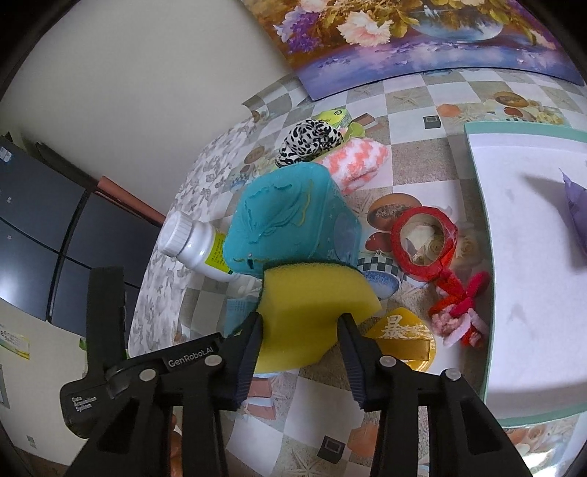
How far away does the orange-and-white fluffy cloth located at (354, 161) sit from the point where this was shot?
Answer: 170mm.
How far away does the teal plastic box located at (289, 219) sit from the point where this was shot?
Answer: 129mm.
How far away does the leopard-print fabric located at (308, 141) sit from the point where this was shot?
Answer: 196mm.
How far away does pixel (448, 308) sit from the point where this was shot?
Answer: 118mm.
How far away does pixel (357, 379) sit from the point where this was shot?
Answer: 75mm.
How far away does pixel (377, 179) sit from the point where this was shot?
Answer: 208mm.
